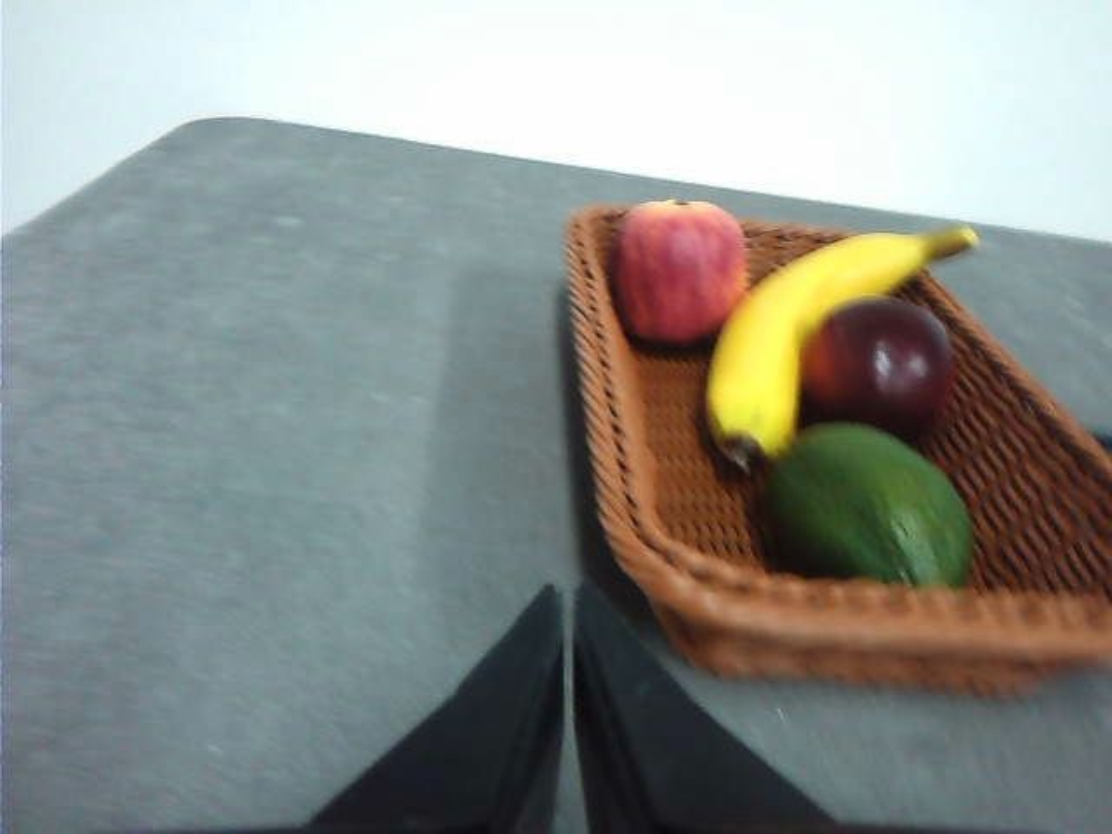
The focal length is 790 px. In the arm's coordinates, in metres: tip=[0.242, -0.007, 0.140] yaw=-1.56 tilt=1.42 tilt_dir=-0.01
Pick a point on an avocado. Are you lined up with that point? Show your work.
Avocado: pixel (859, 504)
Going straight down, the gripper lands: below the image
Error right in the image ≈ 0.099 m
Error up in the image ≈ 0.115 m
Image right, in the arm's axes = (cos(yaw), sin(yaw)) = (cos(-1.56), sin(-1.56)) = (0.011, -1.000)
Image up, in the arm's axes = (-sin(yaw), cos(yaw)) = (1.000, 0.011)
Move = error right × image right + error up × image up = 0.099 × (0.011, -1.000) + 0.115 × (1.000, 0.011) = (0.116, -0.098) m
Target = tip + move = (0.242, -0.007) + (0.116, -0.098) = (0.358, -0.105) m
Length of the move = √(0.116² + (-0.098)²) = 0.152 m
Lined up (within 0.02 m)? 0.152 ≥ 0.02, so no
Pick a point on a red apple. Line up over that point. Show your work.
Red apple: pixel (681, 256)
Going straight down, the gripper lands: below the image
Error right in the image ≈ 0.057 m
Error up in the image ≈ 0.276 m
Image right, in the arm's axes = (cos(yaw), sin(yaw)) = (cos(-1.56), sin(-1.56)) = (0.011, -1.000)
Image up, in the arm's axes = (-sin(yaw), cos(yaw)) = (1.000, 0.011)
Move = error right × image right + error up × image up = 0.057 × (0.011, -1.000) + 0.276 × (1.000, 0.011) = (0.277, -0.054) m
Target = tip + move = (0.242, -0.007) + (0.277, -0.054) = (0.519, -0.061) m
Length of the move = √(0.277² + (-0.054)²) = 0.282 m
Lined up to begin with (within 0.02 m)? 0.282 ≥ 0.02, so no
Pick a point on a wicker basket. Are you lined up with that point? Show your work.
Wicker basket: pixel (1032, 476)
Going straight down, the gripper lands: below the image
Error right in the image ≈ 0.189 m
Error up in the image ≈ 0.166 m
Image right, in the arm's axes = (cos(yaw), sin(yaw)) = (cos(-1.56), sin(-1.56)) = (0.011, -1.000)
Image up, in the arm's axes = (-sin(yaw), cos(yaw)) = (1.000, 0.011)
Move = error right × image right + error up × image up = 0.189 × (0.011, -1.000) + 0.166 × (1.000, 0.011) = (0.168, -0.187) m
Target = tip + move = (0.242, -0.007) + (0.168, -0.187) = (0.410, -0.194) m
Length of the move = √(0.168² + (-0.187)²) = 0.251 m
Lined up (within 0.02 m)? 0.251 ≥ 0.02, so no
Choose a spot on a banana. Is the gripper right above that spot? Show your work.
Banana: pixel (754, 364)
Going straight down, the gripper lands: below the image
Error right in the image ≈ 0.087 m
Error up in the image ≈ 0.219 m
Image right, in the arm's axes = (cos(yaw), sin(yaw)) = (cos(-1.56), sin(-1.56)) = (0.011, -1.000)
Image up, in the arm's axes = (-sin(yaw), cos(yaw)) = (1.000, 0.011)
Move = error right × image right + error up × image up = 0.087 × (0.011, -1.000) + 0.219 × (1.000, 0.011) = (0.220, -0.085) m
Target = tip + move = (0.242, -0.007) + (0.220, -0.085) = (0.462, -0.092) m
Length of the move = √(0.220² + (-0.085)²) = 0.236 m
Lined up (within 0.02 m)? 0.236 ≥ 0.02, so no
